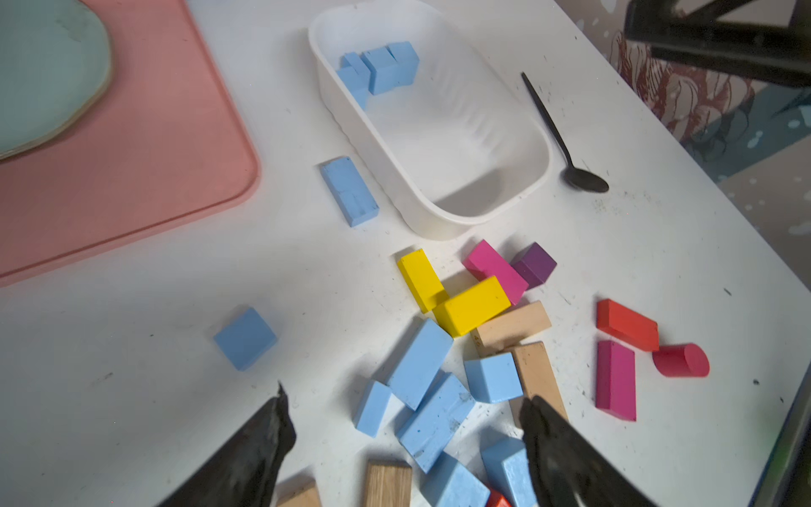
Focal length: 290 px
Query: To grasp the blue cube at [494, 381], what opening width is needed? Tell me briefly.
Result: The blue cube at [494, 381]: about 0.039 m.
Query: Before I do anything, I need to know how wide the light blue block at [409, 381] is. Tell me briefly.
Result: 0.029 m
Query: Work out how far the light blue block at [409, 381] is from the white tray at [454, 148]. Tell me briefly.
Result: It's about 0.240 m.
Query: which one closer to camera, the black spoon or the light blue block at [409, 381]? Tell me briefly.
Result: The nearer one is the light blue block.
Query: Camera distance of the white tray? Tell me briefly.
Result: The camera is 0.333 m from the white tray.
